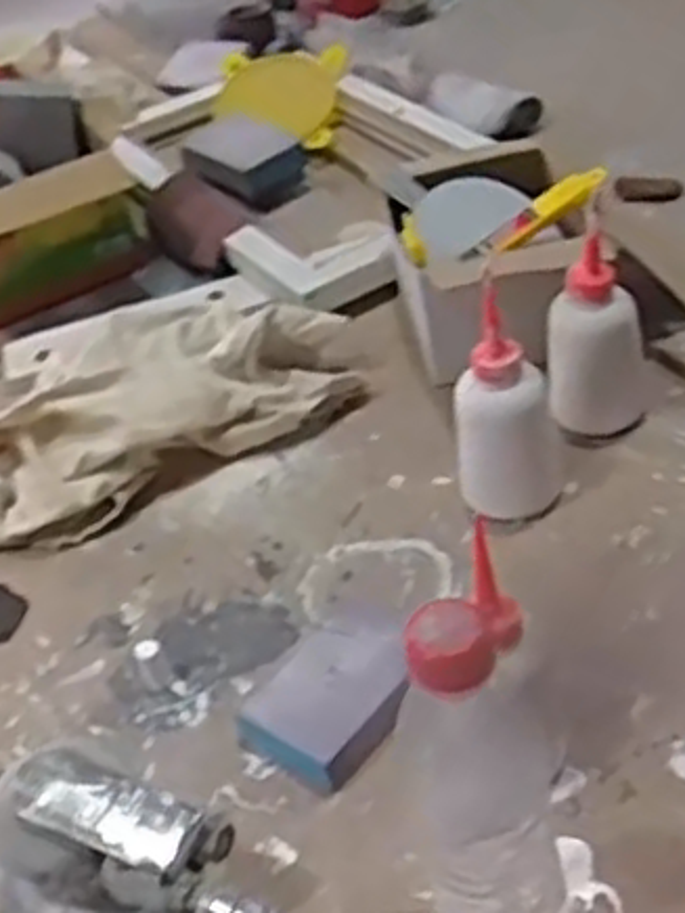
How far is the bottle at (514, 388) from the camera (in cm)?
80.6
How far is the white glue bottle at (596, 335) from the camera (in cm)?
84.9
